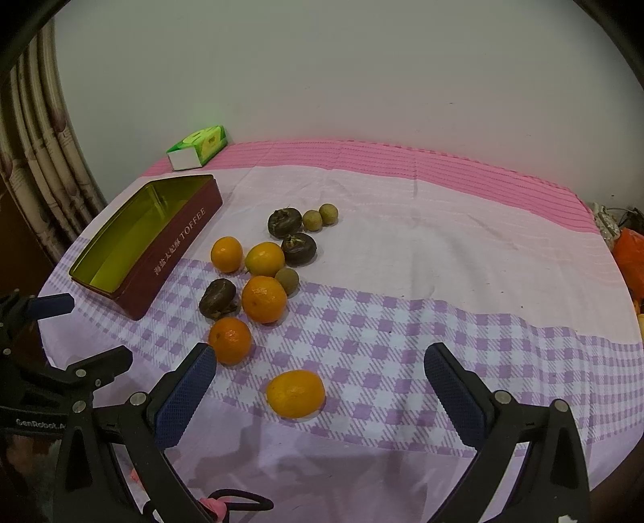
Depth estimate for the empty maroon toffee tin near [172, 258], please.
Options: 27 cm | 103 cm | 53 cm | 14 cm
=> 27 cm
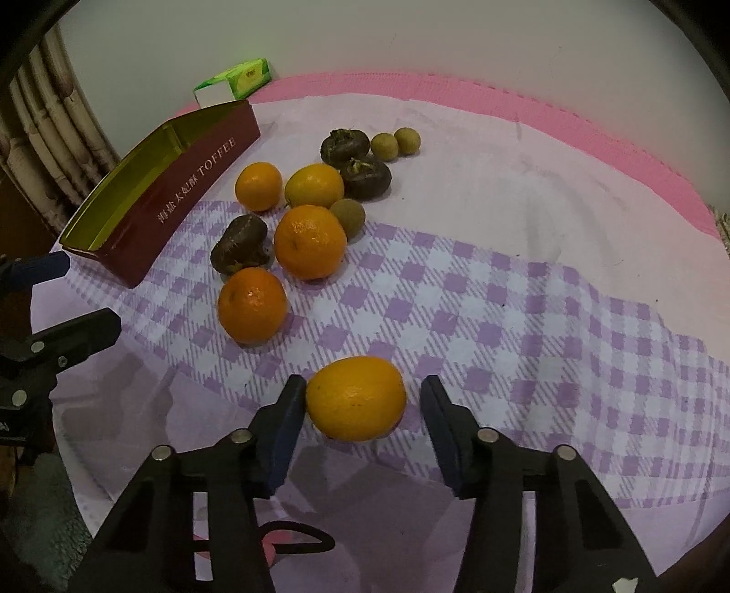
Depth estimate for the orange near [356, 398], please.
Options: 15 cm | 10 cm | 23 cm
=> 10 cm
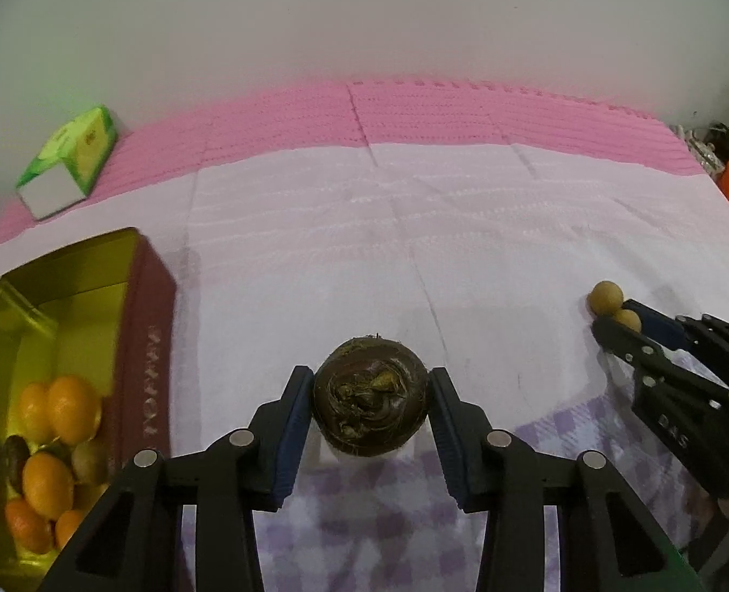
Depth estimate for the red tin near [147, 356], please.
Options: 25 cm | 44 cm | 14 cm | 8 cm
=> 14 cm
